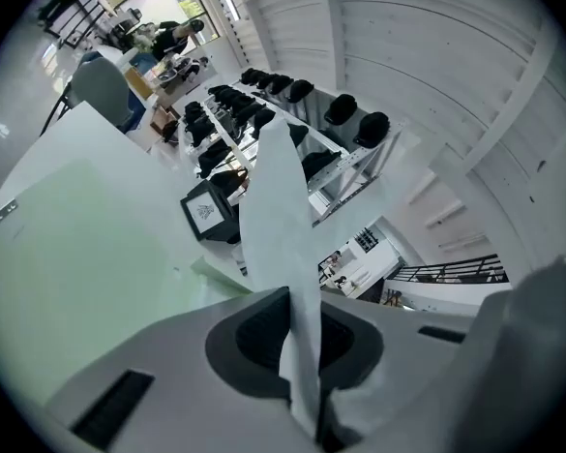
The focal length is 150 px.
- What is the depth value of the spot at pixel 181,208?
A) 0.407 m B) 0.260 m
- A)
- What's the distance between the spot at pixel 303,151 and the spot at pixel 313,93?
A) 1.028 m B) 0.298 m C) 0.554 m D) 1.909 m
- C)
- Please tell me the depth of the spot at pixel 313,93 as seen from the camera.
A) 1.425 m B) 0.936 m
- B)
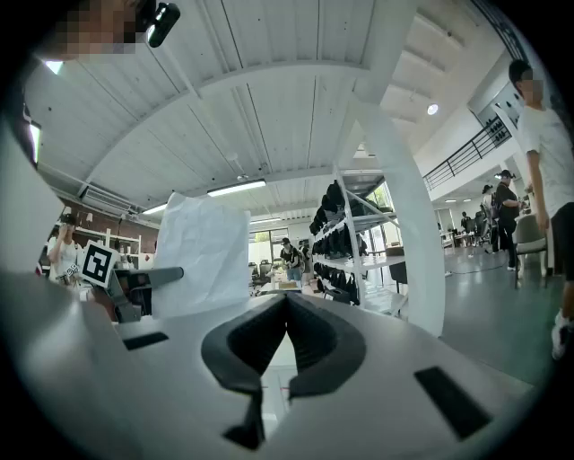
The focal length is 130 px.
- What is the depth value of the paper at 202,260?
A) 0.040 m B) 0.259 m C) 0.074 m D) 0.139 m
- B)
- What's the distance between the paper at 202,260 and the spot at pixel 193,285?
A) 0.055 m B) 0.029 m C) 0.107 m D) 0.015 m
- A)
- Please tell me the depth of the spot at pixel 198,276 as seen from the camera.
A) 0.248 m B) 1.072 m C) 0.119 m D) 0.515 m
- A)
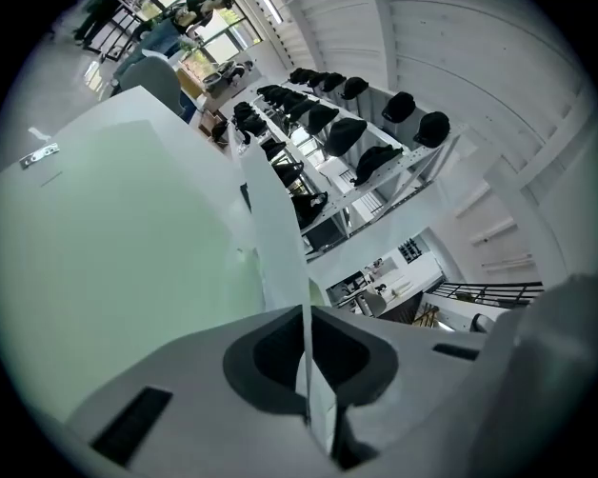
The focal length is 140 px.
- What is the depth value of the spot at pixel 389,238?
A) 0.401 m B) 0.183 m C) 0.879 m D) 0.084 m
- C)
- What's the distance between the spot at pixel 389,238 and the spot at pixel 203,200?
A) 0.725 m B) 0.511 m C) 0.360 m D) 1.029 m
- D)
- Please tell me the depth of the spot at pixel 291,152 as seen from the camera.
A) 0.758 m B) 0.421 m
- A)
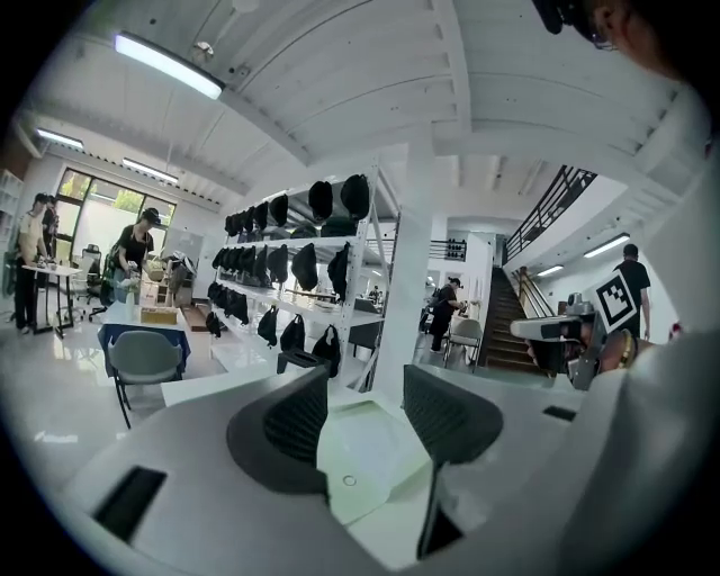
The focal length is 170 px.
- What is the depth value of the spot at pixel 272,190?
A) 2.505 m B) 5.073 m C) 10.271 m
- A)
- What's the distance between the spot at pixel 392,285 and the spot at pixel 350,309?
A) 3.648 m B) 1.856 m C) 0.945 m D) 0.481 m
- D)
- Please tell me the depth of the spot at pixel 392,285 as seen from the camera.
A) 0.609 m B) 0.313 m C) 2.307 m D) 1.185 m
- D)
